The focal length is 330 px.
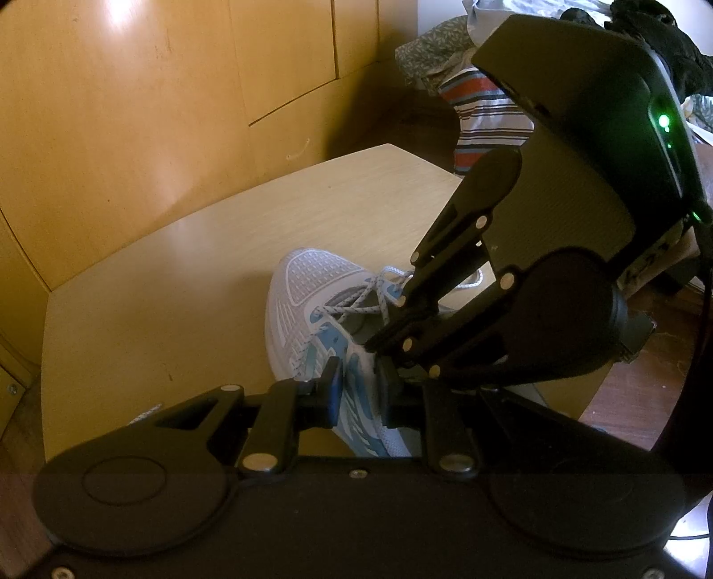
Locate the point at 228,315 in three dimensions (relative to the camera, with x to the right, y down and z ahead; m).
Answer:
(-0.124, 0.022, 0.308)

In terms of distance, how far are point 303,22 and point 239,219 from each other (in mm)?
518

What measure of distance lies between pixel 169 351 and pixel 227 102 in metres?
0.427

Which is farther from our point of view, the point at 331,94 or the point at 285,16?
the point at 331,94

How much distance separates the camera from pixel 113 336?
11.35 inches

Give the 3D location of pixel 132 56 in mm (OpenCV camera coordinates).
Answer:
(-293, -307, 279)

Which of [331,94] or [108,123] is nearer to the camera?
[108,123]

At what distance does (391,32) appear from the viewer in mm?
1015

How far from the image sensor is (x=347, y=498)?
0.168 feet

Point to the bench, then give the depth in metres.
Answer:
[178, 276], 0.346 metres

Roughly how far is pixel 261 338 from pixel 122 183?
0.310m

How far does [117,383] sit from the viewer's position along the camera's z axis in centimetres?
25.1

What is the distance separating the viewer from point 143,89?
322 millimetres

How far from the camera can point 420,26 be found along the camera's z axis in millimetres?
1343

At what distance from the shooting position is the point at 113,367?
10.31 inches

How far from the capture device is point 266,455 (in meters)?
0.062

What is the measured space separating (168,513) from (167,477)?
1.0cm

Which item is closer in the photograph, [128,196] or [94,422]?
[94,422]
